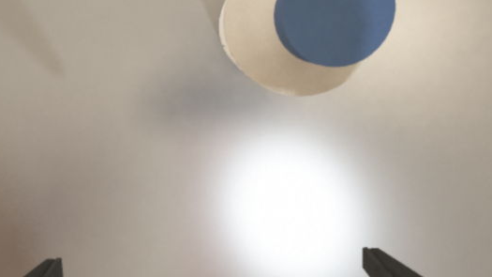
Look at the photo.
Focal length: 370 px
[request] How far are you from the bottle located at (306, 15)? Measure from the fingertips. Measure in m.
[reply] about 0.088 m
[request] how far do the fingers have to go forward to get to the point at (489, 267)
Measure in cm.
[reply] about 10.7 cm
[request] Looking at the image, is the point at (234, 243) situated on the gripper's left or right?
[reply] right
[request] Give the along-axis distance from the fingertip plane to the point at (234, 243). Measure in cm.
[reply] about 10.9 cm
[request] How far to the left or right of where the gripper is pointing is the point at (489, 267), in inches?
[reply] right 7.3 in
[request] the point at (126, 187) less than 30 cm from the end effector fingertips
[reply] yep
